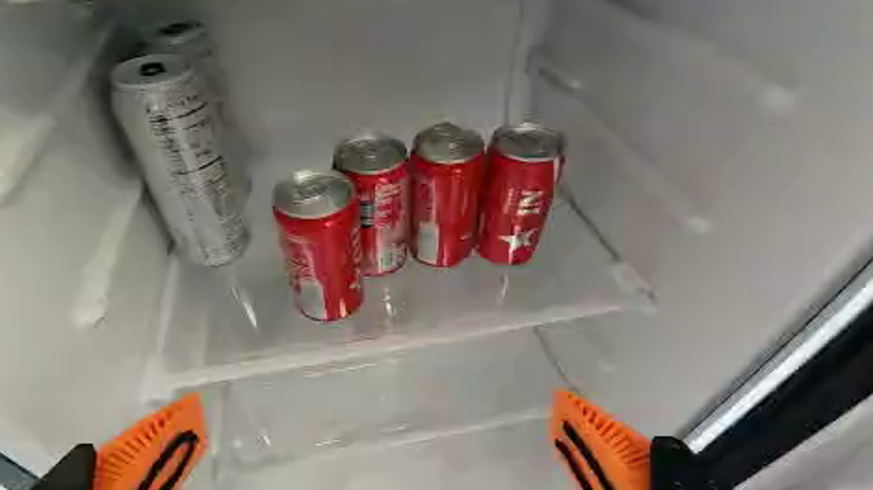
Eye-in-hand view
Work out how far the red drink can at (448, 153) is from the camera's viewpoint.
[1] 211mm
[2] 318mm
[2] 318mm

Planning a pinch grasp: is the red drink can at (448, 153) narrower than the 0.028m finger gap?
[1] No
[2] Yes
[1] No

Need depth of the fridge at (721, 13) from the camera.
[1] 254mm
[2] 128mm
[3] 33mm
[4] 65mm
[1] 254mm

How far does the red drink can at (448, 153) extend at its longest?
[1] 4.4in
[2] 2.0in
[1] 4.4in

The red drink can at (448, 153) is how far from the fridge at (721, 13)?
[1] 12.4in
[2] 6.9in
[2] 6.9in

